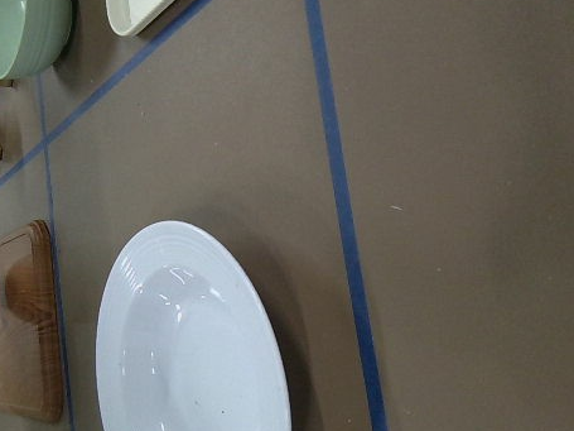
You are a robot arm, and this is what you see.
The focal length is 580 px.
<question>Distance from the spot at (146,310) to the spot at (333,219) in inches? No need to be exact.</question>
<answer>7 inches.</answer>
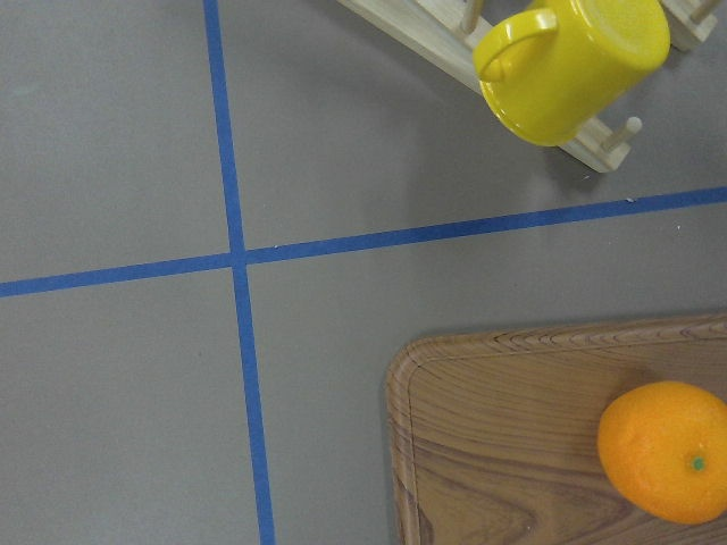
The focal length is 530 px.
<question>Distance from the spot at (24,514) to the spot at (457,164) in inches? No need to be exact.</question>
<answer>15 inches.</answer>
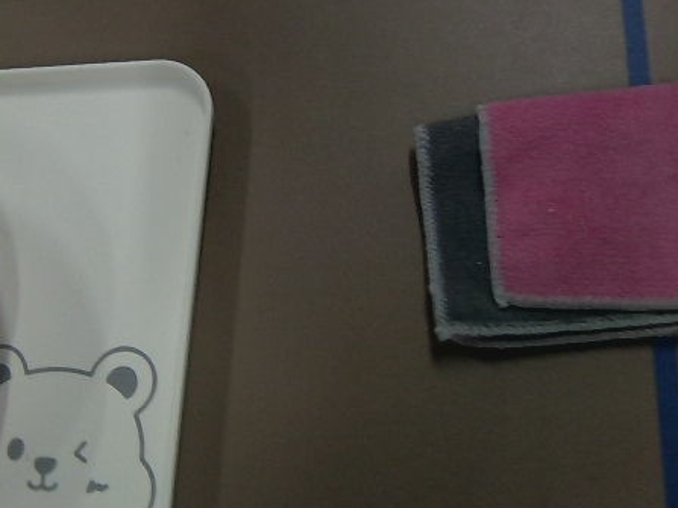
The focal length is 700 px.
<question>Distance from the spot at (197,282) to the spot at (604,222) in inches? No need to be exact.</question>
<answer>8 inches.</answer>
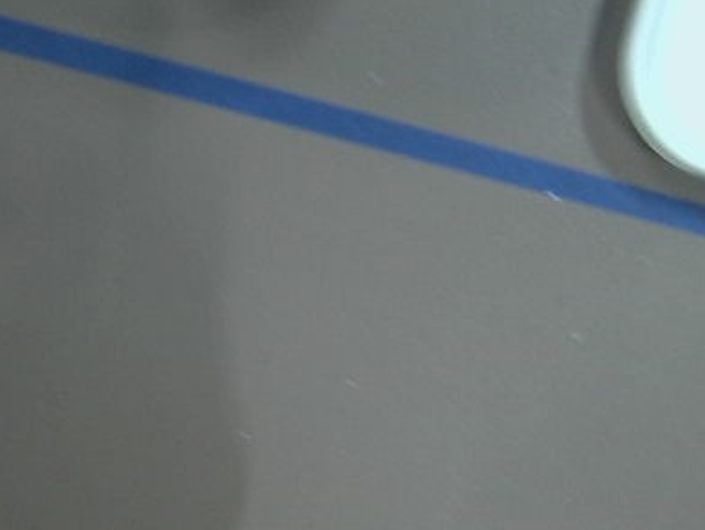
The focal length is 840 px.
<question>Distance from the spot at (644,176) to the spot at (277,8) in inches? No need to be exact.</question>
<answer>5 inches.</answer>
